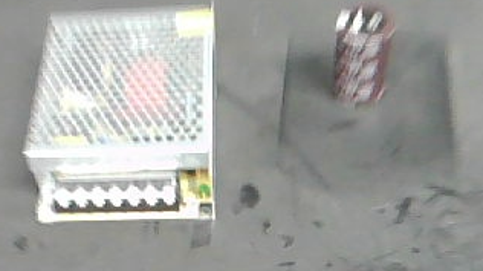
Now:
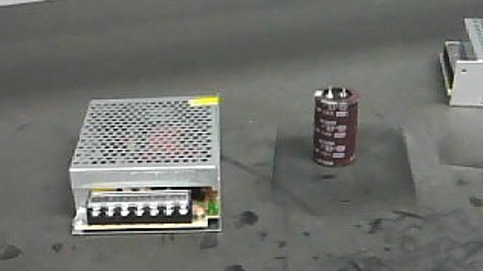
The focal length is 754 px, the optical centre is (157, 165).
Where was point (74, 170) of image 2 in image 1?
[35, 154]
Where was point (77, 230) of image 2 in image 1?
[43, 218]
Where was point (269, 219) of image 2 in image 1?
[274, 199]
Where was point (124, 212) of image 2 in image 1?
[99, 203]
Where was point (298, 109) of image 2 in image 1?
[316, 5]
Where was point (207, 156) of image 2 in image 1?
[196, 130]
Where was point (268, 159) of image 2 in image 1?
[275, 94]
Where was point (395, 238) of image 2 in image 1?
[426, 231]
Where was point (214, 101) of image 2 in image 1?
[208, 23]
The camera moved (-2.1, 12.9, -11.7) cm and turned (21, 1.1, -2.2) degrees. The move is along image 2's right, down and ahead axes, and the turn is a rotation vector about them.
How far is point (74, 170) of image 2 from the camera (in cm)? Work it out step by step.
In image 1: (35, 154)
Lens distortion: small
Without the rotation = (35, 154) rotated by (-21, -1.1, 2.2) degrees = (7, 437)
Shift in y = 437 - 170 = 267 px
Pixels from centre = 437 - 165 = 272 px
Depth = (focal length · move down - pixels from centre · move ahead) / shift = (754 · 12.9 - 272 · (-11.7)) / 267 = (9726.6 - (-3182.4)) / 267 = 12909 / 267 = 48.3 cm
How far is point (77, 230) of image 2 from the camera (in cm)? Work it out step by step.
In image 1: (43, 218)
Lens distortion: small
Without the rotation = (43, 218) rotated by (-21, -1.1, 2.2) degrees = (8, 512)
Shift in y = 512 - 230 = 282 px
Pixels from centre = 512 - 165 = 347 px
Depth = (focal length · move down - pixels from centre · move ahead) / shift = (754 · 12.9 - 347 · (-11.7)) / 282 = (9726.6 - (-4059.9)) / 282 = 13786.5 / 282 = 48.9 cm
